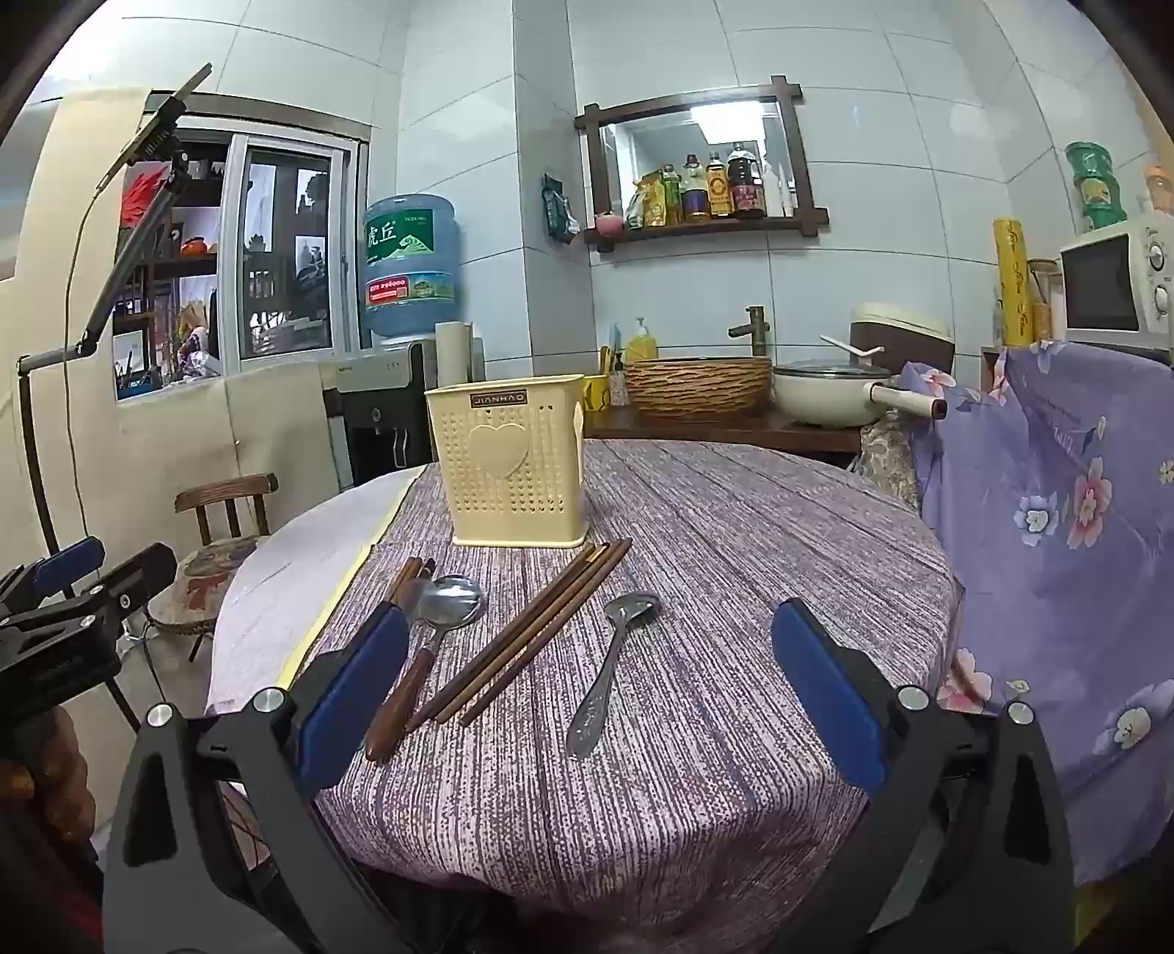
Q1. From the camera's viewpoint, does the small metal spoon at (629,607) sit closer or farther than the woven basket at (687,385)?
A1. closer

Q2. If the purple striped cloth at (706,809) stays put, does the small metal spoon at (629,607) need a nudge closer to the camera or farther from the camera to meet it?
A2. closer

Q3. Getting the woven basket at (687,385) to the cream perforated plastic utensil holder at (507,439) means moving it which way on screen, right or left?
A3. left

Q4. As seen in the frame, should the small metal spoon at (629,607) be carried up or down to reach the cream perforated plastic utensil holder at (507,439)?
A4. up

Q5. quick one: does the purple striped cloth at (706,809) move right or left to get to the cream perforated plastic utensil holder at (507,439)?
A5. left

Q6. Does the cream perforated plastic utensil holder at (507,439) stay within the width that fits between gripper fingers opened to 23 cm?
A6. yes

